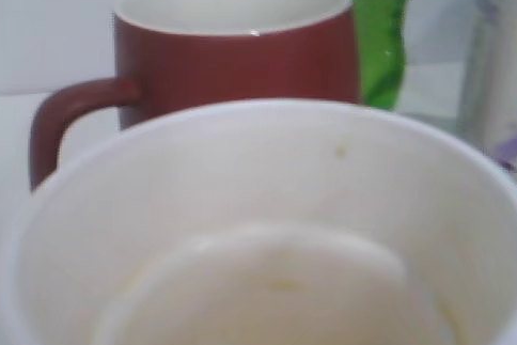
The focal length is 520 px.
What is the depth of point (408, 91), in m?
0.303
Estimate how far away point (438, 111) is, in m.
0.281
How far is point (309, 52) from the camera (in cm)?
14.4
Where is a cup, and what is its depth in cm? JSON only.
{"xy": [212, 37], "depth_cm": 13.6}
